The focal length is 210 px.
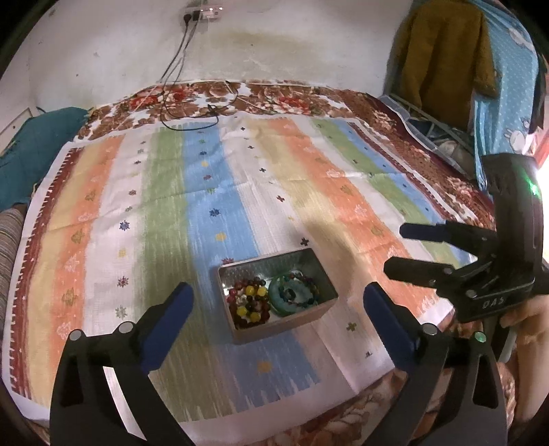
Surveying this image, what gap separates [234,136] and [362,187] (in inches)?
16.08

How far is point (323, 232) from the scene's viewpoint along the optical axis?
40.8 centimetres

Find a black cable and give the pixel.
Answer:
(192,116)

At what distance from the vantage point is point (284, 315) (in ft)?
0.95

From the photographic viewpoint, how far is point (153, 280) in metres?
0.28

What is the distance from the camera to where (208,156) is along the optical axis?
51.6 cm

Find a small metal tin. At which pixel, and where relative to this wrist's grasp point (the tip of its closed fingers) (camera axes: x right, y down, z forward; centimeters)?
(310, 257), offset (4.8, 1.1, 17.6)

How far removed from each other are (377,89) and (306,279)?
1.39 metres

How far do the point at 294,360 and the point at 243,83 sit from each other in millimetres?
1032

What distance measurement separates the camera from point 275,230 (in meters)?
0.39

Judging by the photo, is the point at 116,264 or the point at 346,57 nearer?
the point at 116,264

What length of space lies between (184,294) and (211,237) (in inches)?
10.78

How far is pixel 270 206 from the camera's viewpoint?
430 millimetres

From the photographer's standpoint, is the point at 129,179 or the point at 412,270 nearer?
the point at 412,270

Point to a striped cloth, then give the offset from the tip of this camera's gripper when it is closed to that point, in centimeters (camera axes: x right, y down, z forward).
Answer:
(240, 192), offset (-8.1, -10.7, 31.4)

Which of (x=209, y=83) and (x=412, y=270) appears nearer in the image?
(x=412, y=270)

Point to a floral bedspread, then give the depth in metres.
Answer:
(275, 96), 0.833 metres

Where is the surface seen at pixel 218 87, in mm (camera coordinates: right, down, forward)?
(-270, -626, 778)

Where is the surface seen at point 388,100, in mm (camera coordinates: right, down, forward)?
(710, -812, 1044)

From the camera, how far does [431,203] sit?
57.4 centimetres

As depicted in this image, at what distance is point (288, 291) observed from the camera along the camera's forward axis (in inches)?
12.53
